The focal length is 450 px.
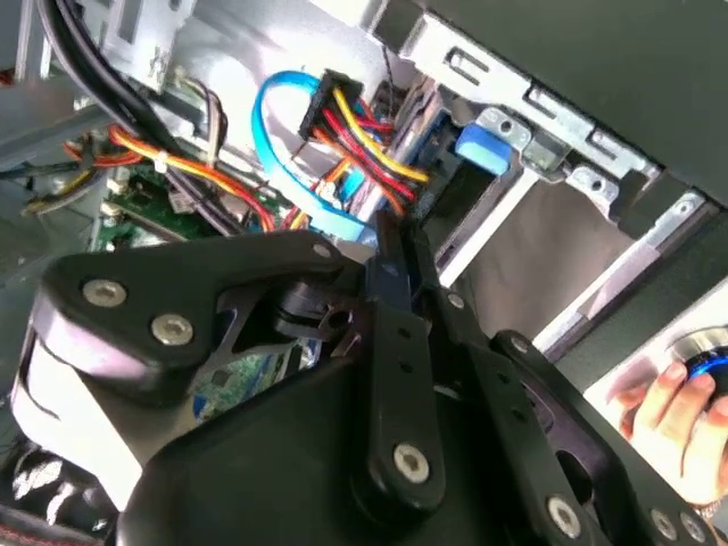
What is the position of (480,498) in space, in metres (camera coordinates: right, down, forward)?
(0.019, 0.037, 0.072)

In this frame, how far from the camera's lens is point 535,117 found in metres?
0.123

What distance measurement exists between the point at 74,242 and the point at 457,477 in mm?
348

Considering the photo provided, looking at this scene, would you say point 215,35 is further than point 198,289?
Yes

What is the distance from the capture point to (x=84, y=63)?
0.174 meters

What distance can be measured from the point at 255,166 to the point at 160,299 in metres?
0.252

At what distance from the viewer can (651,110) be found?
0.377 ft

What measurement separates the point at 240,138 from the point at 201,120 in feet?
0.088

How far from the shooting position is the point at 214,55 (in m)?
0.280

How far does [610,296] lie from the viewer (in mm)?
151

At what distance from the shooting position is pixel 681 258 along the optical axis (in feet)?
0.446

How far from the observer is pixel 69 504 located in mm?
314

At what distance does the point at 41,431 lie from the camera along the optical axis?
0.083 m

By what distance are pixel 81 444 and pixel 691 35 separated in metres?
0.155

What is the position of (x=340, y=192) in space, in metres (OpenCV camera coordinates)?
(-0.012, -0.042, 0.245)

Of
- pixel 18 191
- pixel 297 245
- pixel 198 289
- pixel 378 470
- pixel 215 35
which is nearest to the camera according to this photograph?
pixel 378 470

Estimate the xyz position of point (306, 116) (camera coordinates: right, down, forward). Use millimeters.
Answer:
(-19, -51, 149)

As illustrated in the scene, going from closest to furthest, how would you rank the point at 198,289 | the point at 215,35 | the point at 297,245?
1. the point at 198,289
2. the point at 297,245
3. the point at 215,35

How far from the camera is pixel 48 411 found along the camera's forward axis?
79 mm

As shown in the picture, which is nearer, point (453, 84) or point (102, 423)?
point (102, 423)

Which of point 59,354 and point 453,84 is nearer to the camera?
point 59,354

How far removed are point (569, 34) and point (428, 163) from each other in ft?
0.185

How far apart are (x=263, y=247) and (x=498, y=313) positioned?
179 millimetres
